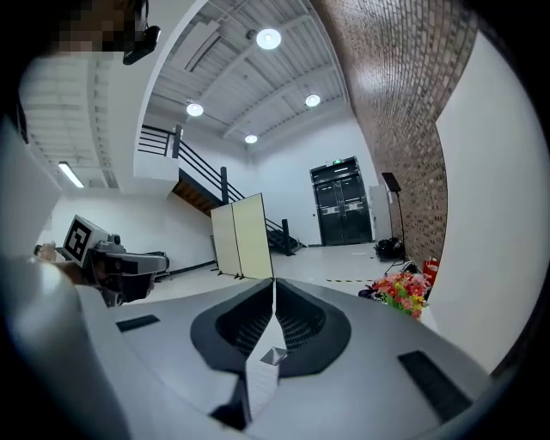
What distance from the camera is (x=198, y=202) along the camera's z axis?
13.328 feet

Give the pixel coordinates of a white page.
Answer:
(259, 383)

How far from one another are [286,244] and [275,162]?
4.039 metres

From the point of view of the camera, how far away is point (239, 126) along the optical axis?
17.543 feet

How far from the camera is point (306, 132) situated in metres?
5.201

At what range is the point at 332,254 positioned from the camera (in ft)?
12.284

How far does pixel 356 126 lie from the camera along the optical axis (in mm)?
4056

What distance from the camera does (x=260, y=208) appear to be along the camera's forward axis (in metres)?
2.566

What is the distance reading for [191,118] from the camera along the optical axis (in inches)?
155.51

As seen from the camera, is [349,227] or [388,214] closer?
[388,214]

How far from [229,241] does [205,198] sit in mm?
1705

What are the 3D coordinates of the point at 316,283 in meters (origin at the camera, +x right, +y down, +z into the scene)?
(0.757, 1.200, 2.147)

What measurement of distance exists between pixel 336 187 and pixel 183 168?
18.853 feet

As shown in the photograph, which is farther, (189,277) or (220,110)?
(220,110)

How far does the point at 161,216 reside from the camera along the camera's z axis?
10.778ft

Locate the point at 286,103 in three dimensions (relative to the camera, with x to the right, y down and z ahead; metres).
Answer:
(0.488, -4.761, 4.393)

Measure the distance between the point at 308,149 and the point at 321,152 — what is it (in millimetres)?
655

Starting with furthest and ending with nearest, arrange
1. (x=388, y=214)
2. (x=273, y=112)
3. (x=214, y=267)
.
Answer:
(x=273, y=112) → (x=214, y=267) → (x=388, y=214)
